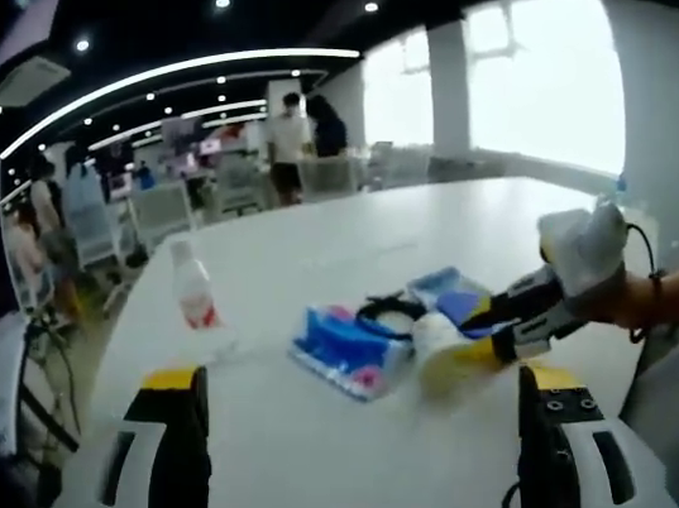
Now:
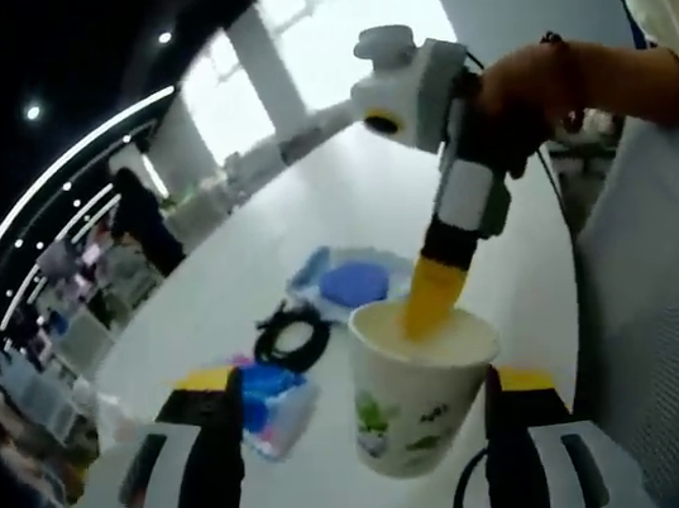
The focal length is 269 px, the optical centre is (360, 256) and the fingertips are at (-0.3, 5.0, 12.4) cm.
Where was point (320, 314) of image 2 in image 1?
[424, 316]
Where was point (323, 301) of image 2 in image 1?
[434, 309]
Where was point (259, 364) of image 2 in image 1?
[359, 326]
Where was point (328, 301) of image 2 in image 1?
[439, 312]
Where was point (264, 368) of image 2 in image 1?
[364, 331]
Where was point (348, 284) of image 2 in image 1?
[459, 307]
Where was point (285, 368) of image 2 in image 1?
[388, 338]
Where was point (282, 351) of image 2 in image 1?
[383, 328]
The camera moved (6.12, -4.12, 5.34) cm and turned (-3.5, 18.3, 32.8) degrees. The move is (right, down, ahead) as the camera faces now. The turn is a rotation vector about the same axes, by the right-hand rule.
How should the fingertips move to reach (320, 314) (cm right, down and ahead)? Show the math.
In image 1: (424, 316)
Lens distortion: too large to triangulate
Depth ≈ 34.4 cm
Right of the camera ≈ -5.3 cm
Down from the camera ≈ 7.6 cm
From the fingertips = (right, down, depth) − fingertips = (-5.3, 7.6, 34.4) − (-0.3, 5.0, 12.4) = (-5.0, 2.6, 22.0) cm
Between the fingers? no
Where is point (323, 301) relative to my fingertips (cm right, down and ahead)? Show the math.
In image 1: (434, 309)
Lens distortion: too large to triangulate
Depth ≈ 36.4 cm
Right of the camera ≈ -5.2 cm
Down from the camera ≈ 6.2 cm
From the fingertips = (right, down, depth) − fingertips = (-5.2, 6.2, 36.4) − (-0.3, 5.0, 12.4) = (-4.9, 1.2, 24.0) cm
Between the fingers? no
